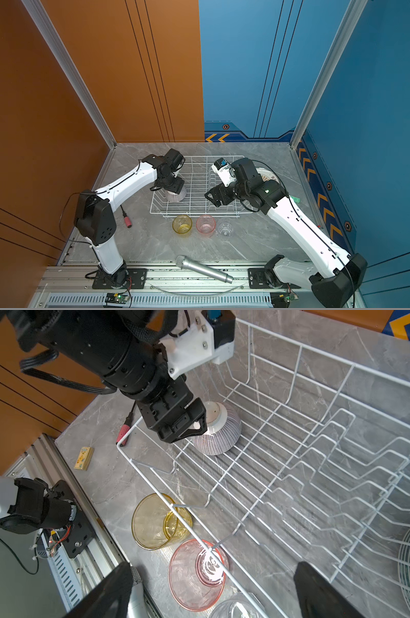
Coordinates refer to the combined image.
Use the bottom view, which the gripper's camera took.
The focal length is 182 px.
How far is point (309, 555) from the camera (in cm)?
30.0
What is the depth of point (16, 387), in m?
0.486
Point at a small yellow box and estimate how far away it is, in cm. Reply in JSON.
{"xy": [83, 458], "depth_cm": 48.5}
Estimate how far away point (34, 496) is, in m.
0.358
